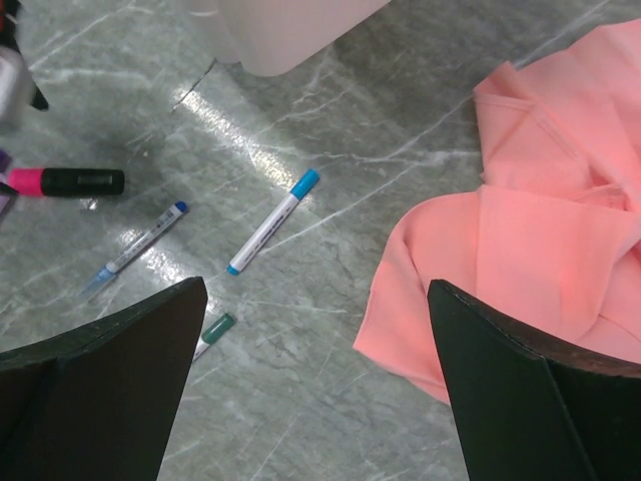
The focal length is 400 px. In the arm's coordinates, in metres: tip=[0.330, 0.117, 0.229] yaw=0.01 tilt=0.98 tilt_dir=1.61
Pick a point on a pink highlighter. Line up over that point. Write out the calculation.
Pink highlighter: pixel (36, 182)
Where the gripper would land: (334, 284)
Gap right in the image ~ -0.281 m
Gap up in the image ~ 0.095 m
Image right, in the arm's axes = (cos(yaw), sin(yaw)) = (cos(0.01), sin(0.01)) = (1.000, 0.010)
Image up, in the arm's axes = (-sin(yaw), cos(yaw)) = (-0.010, 1.000)
Move = gap right * image right + gap up * image up = -0.281 * (1.000, 0.010) + 0.095 * (-0.010, 1.000) = (-0.282, 0.092) m
Target = tip + move = (0.330, 0.117) + (-0.282, 0.092) = (0.048, 0.209) m
Distance to move = sqrt((-0.282)**2 + 0.092**2) = 0.297 m
Lined up already (within 0.02 m)? 0.297 >= 0.02, so no
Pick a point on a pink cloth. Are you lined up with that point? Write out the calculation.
Pink cloth: pixel (542, 243)
Where the gripper would land: (334, 284)
Gap right in the image ~ 0.173 m
Gap up in the image ~ 0.034 m
Image right, in the arm's axes = (cos(yaw), sin(yaw)) = (cos(0.01), sin(0.01)) = (1.000, 0.010)
Image up, in the arm's axes = (-sin(yaw), cos(yaw)) = (-0.010, 1.000)
Move = gap right * image right + gap up * image up = 0.173 * (1.000, 0.010) + 0.034 * (-0.010, 1.000) = (0.173, 0.036) m
Target = tip + move = (0.330, 0.117) + (0.173, 0.036) = (0.503, 0.153) m
Distance to move = sqrt(0.173**2 + 0.036**2) = 0.177 m
Lined up (within 0.02 m)? 0.177 >= 0.02, so no
